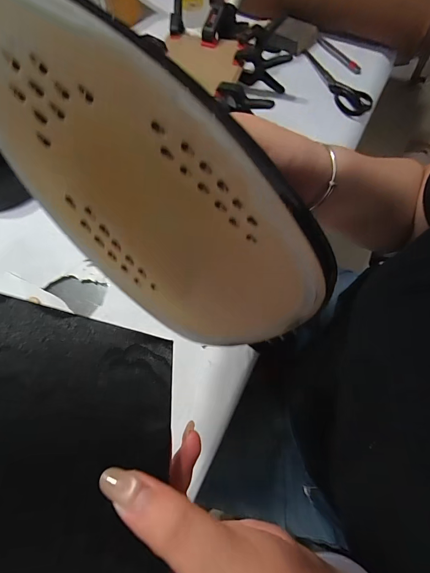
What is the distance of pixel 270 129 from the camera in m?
0.24

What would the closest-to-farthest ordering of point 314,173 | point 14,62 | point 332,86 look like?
point 14,62
point 314,173
point 332,86

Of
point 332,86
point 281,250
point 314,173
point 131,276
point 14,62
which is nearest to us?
point 14,62

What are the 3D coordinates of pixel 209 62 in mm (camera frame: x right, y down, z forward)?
(-11, -453, 633)

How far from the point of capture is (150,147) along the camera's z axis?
12.7 cm

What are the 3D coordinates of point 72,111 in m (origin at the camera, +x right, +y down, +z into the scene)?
(-0.055, -0.067, 0.121)

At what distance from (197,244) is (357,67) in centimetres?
71.6

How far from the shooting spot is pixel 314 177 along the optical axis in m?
0.26

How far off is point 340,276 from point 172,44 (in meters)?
0.57

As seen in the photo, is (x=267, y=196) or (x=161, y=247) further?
(x=161, y=247)

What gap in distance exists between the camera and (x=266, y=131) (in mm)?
233

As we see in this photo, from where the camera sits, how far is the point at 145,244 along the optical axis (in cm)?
16.2

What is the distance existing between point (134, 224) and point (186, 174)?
0.130 feet

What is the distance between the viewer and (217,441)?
38.1 centimetres

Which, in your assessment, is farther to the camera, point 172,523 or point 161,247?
point 161,247

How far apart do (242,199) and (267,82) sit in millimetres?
585

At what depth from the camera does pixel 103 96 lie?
0.379 ft

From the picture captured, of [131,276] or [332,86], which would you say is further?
[332,86]

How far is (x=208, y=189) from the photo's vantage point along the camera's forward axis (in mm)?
136

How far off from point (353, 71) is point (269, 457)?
0.76 meters

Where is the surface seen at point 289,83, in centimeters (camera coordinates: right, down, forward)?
(14.8, -40.3, 61.7)

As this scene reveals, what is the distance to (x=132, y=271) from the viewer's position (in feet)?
0.57

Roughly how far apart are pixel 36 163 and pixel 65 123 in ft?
0.08
